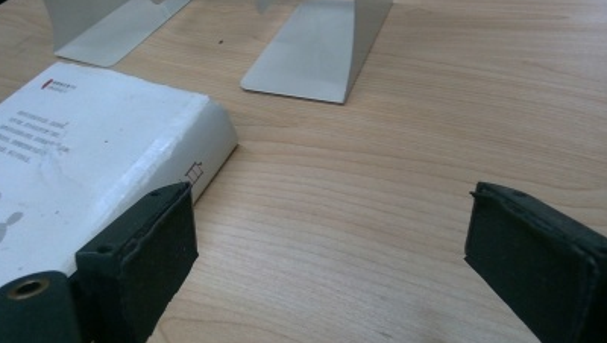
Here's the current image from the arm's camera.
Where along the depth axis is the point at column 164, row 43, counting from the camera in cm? 31.2
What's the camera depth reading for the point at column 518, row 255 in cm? 7.4
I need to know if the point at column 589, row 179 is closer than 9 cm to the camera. no
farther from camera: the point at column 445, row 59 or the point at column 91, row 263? point at column 445, row 59
